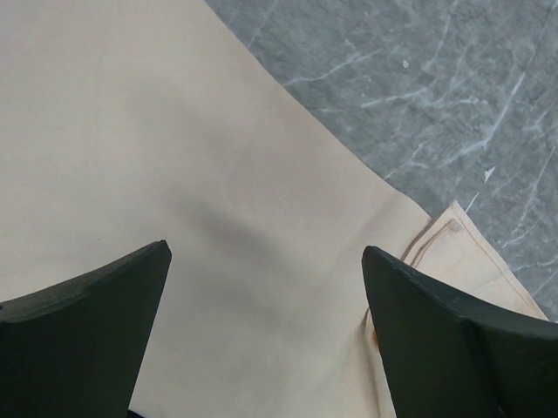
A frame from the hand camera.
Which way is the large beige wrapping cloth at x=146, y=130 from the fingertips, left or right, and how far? Approximately 10.3cm left.
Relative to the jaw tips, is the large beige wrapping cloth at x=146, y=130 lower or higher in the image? The large beige wrapping cloth at x=146, y=130 is higher in the image.
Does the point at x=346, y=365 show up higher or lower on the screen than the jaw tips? In the 2D image, the point at x=346, y=365 appears lower than the jaw tips.
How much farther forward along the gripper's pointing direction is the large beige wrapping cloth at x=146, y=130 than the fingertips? The large beige wrapping cloth at x=146, y=130 is 14.4cm ahead.
